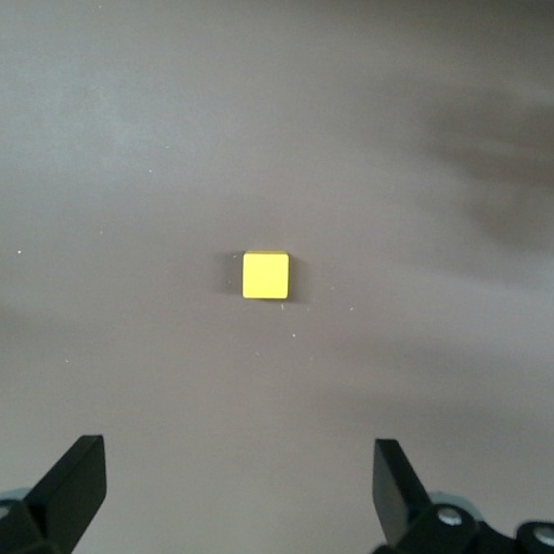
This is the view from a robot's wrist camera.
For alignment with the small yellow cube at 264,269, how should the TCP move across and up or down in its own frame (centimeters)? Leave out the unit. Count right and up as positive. 0.4, 3.5
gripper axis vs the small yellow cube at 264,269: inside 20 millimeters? No
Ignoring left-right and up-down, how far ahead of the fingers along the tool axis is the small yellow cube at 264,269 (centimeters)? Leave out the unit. 35.4
